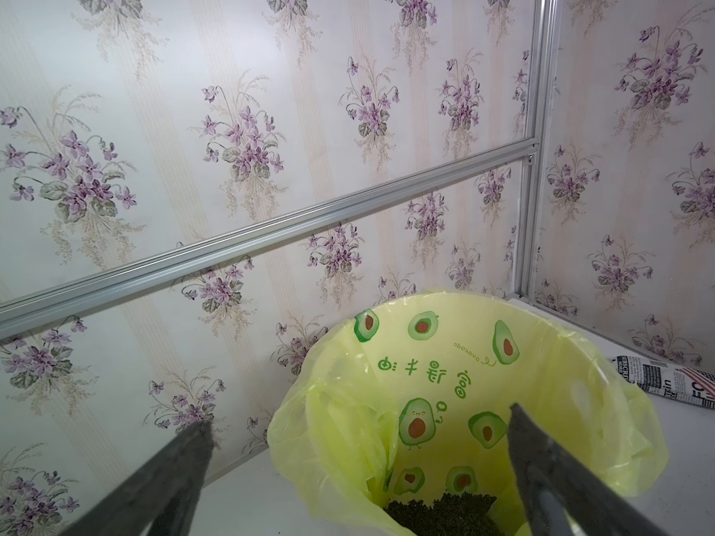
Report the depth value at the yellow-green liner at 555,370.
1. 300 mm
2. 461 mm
1.
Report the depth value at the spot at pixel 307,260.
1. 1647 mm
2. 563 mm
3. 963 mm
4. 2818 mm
2.
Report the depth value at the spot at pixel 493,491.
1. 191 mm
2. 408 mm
2.
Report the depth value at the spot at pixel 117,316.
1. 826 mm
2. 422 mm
2.
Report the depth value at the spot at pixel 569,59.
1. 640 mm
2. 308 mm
1.
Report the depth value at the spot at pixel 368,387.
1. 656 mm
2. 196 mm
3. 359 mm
3.
